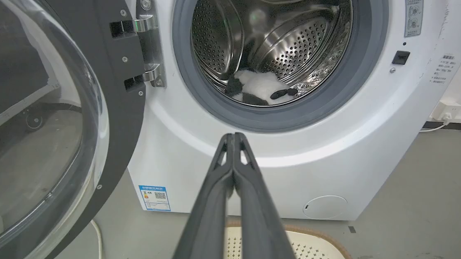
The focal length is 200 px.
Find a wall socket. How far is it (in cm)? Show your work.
Pixel: (447, 106)
Endpoints: (439, 121), (452, 101)
Apparent size = √((452 - 439)² + (121 - 101)²) = 24 px
True size ≈ 10.7 cm
Distance = focal length · true size / apparent size = 200 · 10.7 / 24 = 89.2 cm
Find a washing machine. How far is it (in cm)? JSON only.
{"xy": [131, 47], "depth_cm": 29.1}
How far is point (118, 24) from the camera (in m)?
0.27
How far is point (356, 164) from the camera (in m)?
0.46
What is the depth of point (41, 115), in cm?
23.3
